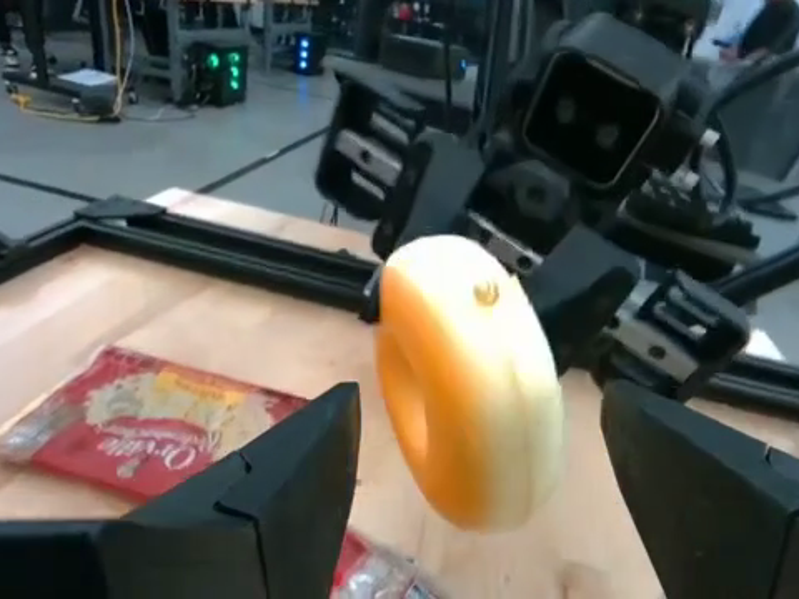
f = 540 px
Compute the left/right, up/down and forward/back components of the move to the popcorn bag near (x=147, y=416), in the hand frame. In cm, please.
left 18.3, then down 11.9, then forward 18.5
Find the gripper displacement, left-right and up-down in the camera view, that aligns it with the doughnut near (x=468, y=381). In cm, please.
left 0.2, then up 0.1
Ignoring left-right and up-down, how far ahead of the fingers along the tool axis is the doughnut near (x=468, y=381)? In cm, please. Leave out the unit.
0.5
